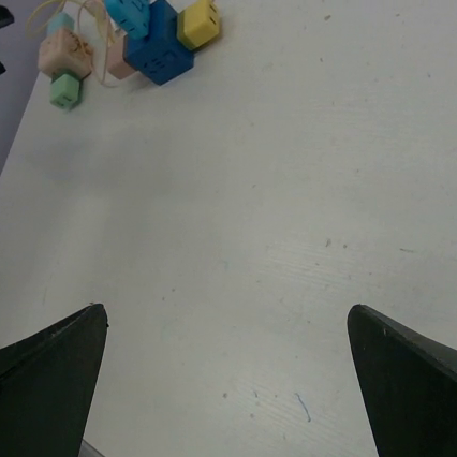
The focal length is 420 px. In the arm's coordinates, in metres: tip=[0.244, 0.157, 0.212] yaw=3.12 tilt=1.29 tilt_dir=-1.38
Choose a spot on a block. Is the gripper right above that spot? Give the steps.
Block: pixel (159, 56)
Where the gripper would land: (387, 366)
Error right in the picture ≈ -0.202 m
Error up in the picture ≈ 0.360 m
Picture right, in the arm's axes = (cos(yaw), sin(yaw)) = (cos(3.12), sin(3.12)) = (-1.000, 0.022)
Picture up, in the arm's axes = (-sin(yaw), cos(yaw)) = (-0.022, -1.000)
Move = error right · picture right + error up · picture up = -0.202 · (-1.000, 0.022) + 0.360 · (-0.022, -1.000) = (0.194, -0.364) m
Target = tip + move = (0.244, 0.157) + (0.194, -0.364) = (0.438, -0.207) m
Distance to move = √(0.194² + (-0.364)²) = 0.412 m
Lined up (within 0.02 m)? 0.412 ≥ 0.02, so no
